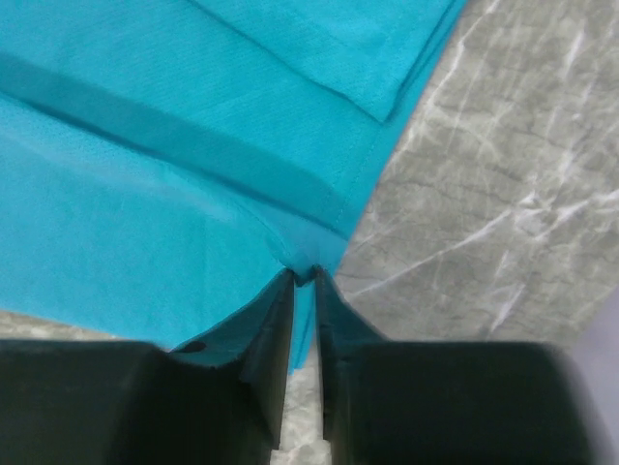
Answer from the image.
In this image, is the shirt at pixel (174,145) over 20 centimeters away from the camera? Nope.
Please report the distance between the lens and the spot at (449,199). Approximately 19.3 centimeters.
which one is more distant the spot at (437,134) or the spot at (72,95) The spot at (437,134).
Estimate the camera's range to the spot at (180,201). Approximately 17.0 centimeters.
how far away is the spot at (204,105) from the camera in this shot Approximately 16.1 centimeters.
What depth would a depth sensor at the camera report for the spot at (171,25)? Approximately 15.1 centimeters.
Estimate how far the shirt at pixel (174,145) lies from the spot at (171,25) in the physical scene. Approximately 4.7 centimeters.
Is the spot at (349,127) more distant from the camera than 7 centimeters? Yep.
